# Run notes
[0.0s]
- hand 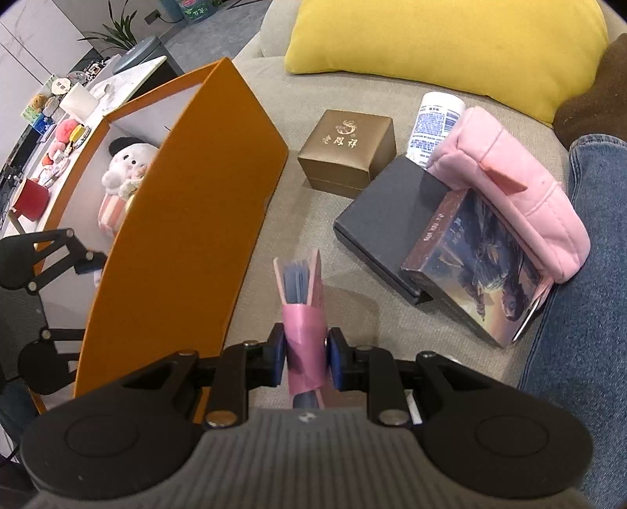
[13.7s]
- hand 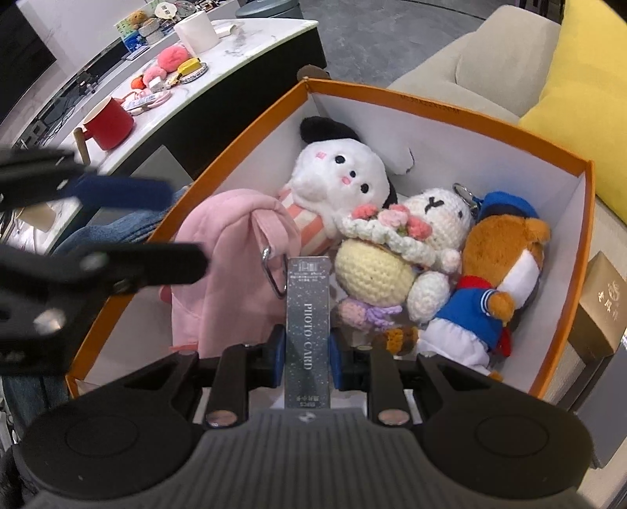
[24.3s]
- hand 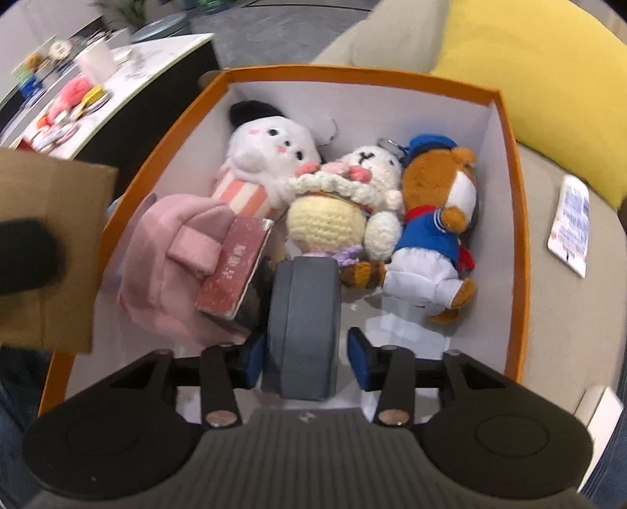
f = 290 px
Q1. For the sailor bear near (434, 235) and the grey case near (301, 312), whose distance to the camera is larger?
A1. the sailor bear

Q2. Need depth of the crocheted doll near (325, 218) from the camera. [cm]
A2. around 17.2cm

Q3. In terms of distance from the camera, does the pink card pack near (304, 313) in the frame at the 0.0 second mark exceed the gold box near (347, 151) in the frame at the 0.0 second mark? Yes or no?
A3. no

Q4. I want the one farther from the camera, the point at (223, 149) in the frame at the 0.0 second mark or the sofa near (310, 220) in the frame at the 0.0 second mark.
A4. the sofa near (310, 220) in the frame at the 0.0 second mark

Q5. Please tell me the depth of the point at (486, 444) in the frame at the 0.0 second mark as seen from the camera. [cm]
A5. around 4.1cm

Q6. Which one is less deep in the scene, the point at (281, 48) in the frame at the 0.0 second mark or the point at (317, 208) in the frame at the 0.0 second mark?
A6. the point at (317, 208) in the frame at the 0.0 second mark

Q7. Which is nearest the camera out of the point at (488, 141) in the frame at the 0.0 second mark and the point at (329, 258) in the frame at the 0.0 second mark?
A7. the point at (488, 141) in the frame at the 0.0 second mark

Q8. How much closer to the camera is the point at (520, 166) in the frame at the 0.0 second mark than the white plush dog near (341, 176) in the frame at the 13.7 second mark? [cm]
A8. 9.0cm

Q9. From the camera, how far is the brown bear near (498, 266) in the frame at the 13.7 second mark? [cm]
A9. around 13.6cm

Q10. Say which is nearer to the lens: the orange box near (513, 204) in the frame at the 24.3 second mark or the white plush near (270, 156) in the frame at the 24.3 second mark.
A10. the orange box

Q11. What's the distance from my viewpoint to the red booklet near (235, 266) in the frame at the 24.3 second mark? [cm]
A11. around 14.5cm

